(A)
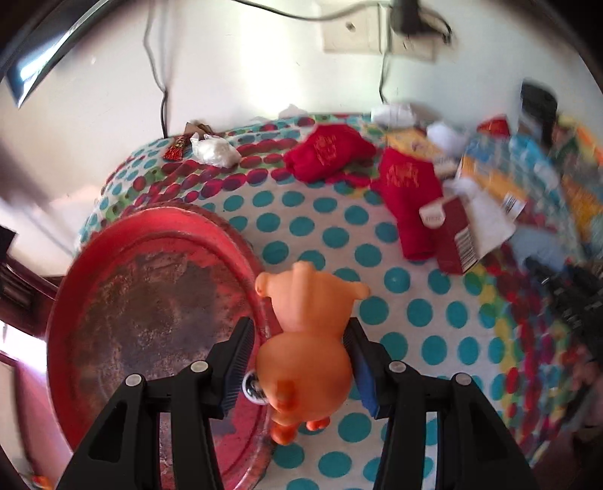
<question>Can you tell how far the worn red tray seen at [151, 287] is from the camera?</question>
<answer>approx. 21.3 centimetres</answer>
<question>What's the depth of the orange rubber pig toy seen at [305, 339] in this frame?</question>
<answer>approx. 8.7 centimetres</answer>
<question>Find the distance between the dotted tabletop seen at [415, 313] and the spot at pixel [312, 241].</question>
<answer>approx. 11.2 centimetres</answer>
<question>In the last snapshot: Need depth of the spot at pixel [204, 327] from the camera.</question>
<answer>approx. 18.6 centimetres</answer>
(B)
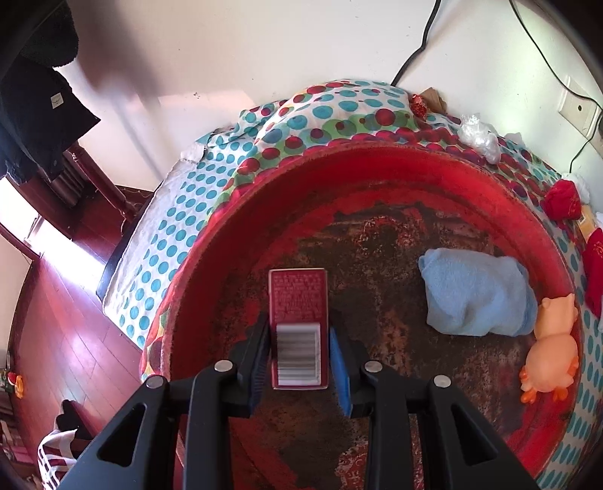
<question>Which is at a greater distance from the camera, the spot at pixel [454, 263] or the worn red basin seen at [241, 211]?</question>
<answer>the worn red basin seen at [241, 211]</answer>
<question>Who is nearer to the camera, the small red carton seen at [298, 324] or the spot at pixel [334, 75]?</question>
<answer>the small red carton seen at [298, 324]</answer>
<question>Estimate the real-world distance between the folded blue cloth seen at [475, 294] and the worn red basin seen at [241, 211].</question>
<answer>approx. 16.2 centimetres</answer>
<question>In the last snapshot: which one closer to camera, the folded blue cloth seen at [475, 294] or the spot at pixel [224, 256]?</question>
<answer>the folded blue cloth seen at [475, 294]</answer>
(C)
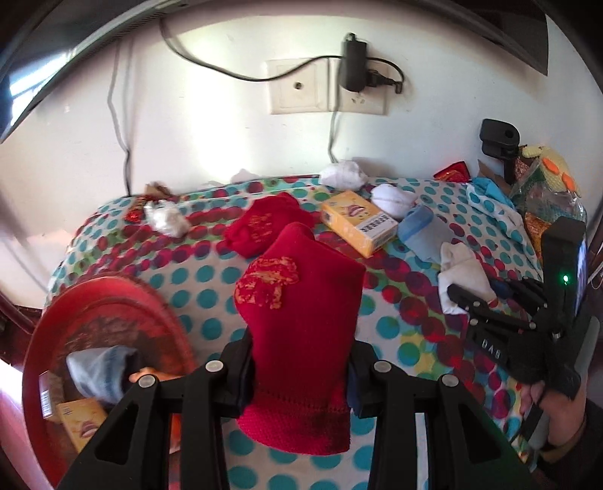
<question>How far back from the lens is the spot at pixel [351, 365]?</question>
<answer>approx. 8.2 centimetres</answer>
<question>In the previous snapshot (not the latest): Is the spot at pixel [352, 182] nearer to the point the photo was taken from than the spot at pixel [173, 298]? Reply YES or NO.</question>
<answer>NO</answer>
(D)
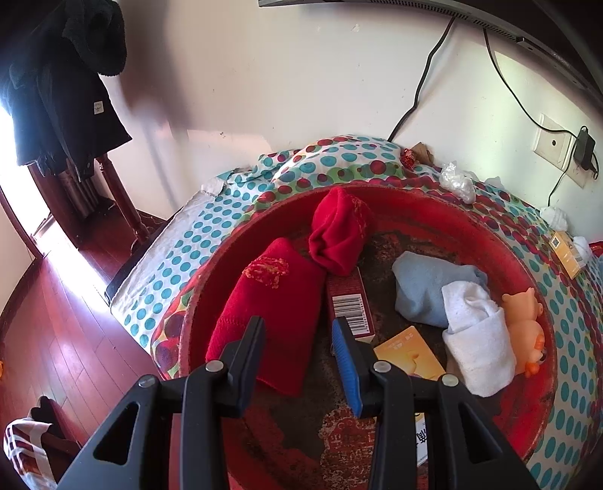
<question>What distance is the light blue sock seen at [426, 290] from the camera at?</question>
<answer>approx. 16.1 centimetres</answer>
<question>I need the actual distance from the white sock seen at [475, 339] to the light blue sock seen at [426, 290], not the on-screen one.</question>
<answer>approx. 5.9 centimetres</answer>
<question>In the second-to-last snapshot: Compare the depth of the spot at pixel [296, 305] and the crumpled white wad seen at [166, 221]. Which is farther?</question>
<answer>the crumpled white wad seen at [166, 221]</answer>
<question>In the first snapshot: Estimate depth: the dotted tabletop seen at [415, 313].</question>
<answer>approx. 17.0 centimetres</answer>
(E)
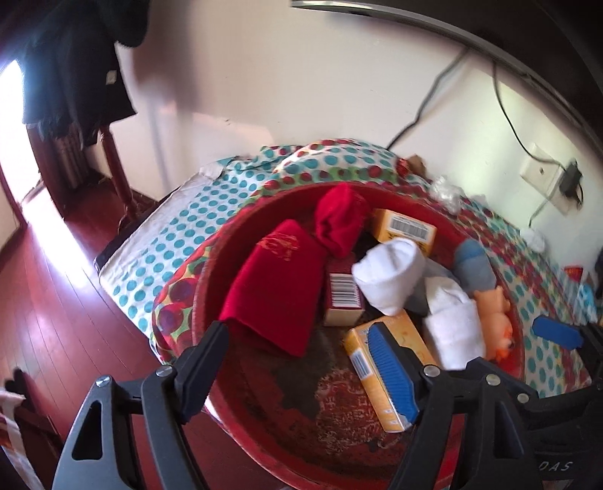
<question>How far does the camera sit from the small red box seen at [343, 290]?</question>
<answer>approx. 18.4 centimetres</answer>
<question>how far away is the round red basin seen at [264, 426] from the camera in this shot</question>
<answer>approx. 13.4 centimetres</answer>
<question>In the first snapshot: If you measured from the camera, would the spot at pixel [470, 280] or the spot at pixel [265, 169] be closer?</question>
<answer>the spot at pixel [470, 280]</answer>
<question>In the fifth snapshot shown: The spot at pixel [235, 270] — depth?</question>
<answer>approx. 21.6 centimetres</answer>
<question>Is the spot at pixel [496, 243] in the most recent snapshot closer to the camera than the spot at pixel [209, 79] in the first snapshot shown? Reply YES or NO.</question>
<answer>NO</answer>
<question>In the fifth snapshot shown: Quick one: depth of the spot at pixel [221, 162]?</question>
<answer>approx. 59.6 centimetres</answer>
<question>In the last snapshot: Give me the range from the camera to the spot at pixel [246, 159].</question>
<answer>approx. 59.8 centimetres</answer>
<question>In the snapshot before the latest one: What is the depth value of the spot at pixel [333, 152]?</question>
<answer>approx. 34.8 centimetres</answer>
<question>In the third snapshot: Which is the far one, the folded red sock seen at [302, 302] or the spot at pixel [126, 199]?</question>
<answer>the spot at pixel [126, 199]</answer>
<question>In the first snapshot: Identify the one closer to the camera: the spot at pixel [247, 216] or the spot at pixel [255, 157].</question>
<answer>the spot at pixel [247, 216]</answer>
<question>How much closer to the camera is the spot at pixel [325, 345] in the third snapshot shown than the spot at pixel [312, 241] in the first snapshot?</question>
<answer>13.1 centimetres</answer>
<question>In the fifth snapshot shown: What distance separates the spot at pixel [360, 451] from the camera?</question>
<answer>approx. 12.4 centimetres</answer>
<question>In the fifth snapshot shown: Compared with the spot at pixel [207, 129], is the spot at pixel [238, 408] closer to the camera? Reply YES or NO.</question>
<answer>YES</answer>
